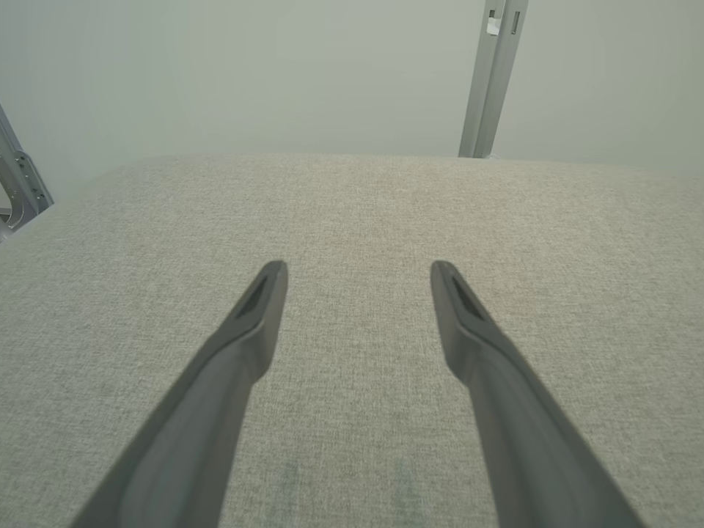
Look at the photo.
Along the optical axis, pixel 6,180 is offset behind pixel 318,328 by 0.554 m.
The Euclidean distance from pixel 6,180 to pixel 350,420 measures 1.017 m.
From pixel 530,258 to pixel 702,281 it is 0.117 m.
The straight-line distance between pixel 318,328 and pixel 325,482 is 0.081 m.
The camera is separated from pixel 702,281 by 0.242 m.
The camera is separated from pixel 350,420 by 0.176 m.
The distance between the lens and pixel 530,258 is 0.260 m.
